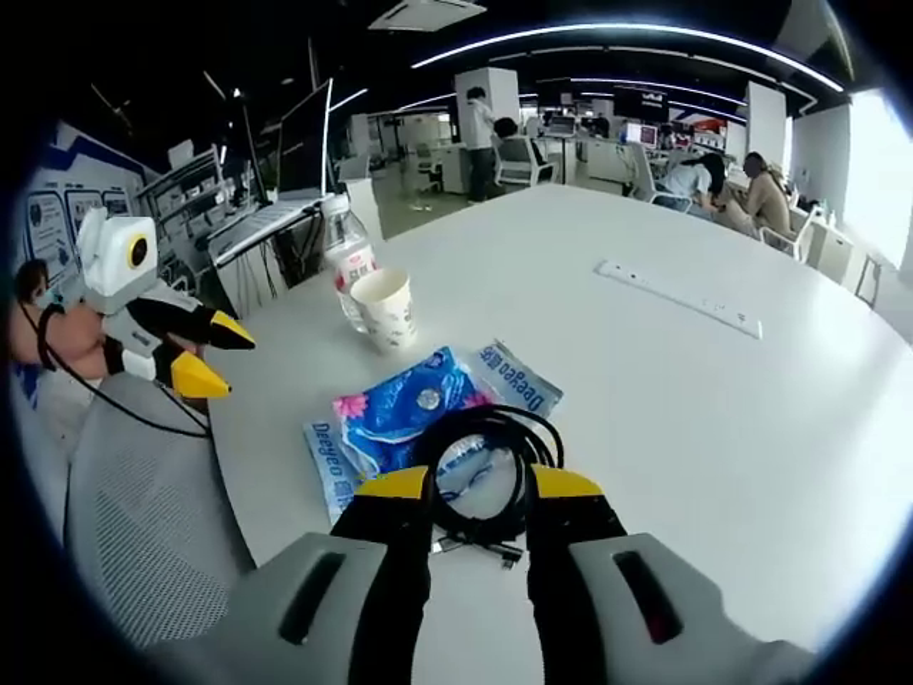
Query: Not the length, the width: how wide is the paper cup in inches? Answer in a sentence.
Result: The width of the paper cup is 2 inches.
